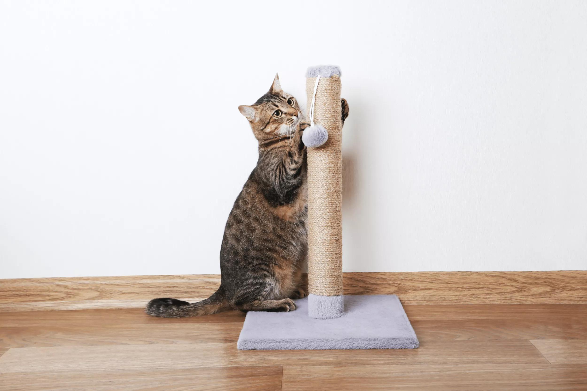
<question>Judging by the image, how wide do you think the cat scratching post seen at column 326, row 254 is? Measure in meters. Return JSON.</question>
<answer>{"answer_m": 0.31}</answer>
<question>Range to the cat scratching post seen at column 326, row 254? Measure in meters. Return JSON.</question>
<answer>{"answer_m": 1.38}</answer>
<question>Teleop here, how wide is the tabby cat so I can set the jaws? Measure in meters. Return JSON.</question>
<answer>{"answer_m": 0.17}</answer>
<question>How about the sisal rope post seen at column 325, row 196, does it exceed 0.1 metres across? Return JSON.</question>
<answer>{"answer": false}</answer>
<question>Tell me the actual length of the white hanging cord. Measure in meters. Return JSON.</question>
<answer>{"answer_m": 0.11}</answer>
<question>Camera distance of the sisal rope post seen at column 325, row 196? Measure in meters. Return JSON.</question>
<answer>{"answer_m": 1.38}</answer>
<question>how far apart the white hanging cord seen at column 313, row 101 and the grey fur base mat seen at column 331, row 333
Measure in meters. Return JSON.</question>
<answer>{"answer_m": 0.48}</answer>
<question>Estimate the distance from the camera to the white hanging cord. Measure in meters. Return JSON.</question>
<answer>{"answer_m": 1.36}</answer>
